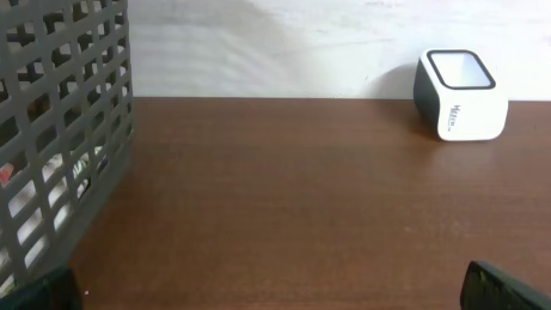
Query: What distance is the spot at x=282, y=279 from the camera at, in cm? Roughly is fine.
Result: 31 centimetres
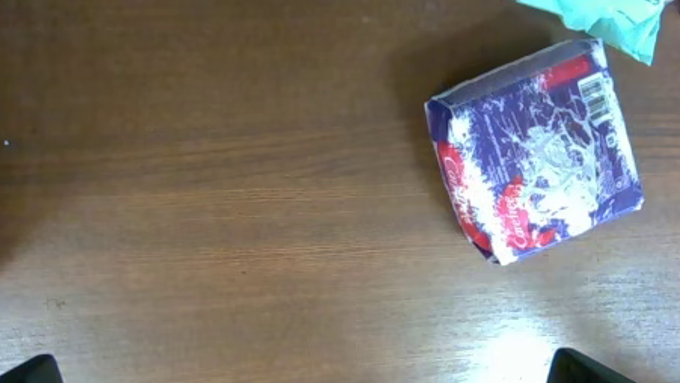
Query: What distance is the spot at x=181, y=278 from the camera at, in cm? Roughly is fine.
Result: 38 centimetres
